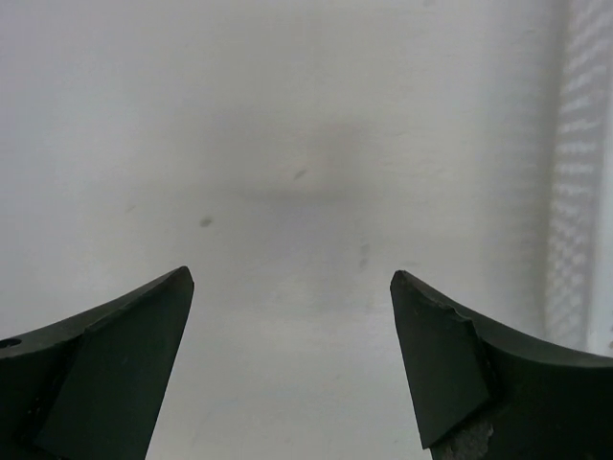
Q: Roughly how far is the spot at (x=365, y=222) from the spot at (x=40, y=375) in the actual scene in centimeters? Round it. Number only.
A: 21
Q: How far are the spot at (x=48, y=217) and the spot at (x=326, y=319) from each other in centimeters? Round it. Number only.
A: 22
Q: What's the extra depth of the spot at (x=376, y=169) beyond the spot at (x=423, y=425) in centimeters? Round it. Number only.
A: 13
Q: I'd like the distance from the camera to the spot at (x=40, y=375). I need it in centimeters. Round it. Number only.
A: 7
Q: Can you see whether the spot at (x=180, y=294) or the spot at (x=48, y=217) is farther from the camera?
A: spot at (x=48, y=217)
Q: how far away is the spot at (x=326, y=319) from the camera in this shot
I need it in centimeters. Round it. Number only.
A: 27
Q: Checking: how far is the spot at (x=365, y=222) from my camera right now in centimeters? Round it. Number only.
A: 25
